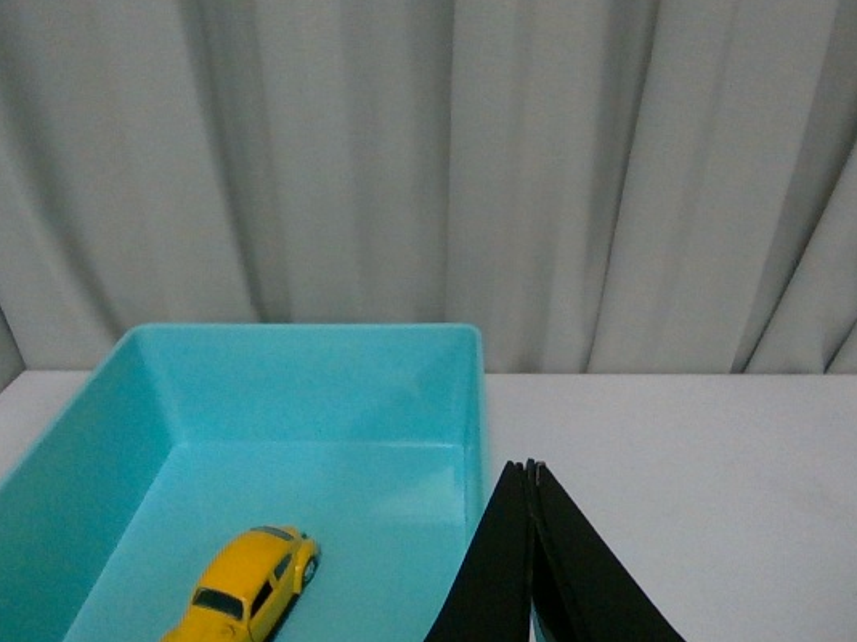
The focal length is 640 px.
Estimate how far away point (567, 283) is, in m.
0.520
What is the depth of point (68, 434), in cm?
36.8
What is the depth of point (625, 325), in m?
0.545
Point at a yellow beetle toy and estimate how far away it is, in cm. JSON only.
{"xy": [236, 636], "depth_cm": 31.8}
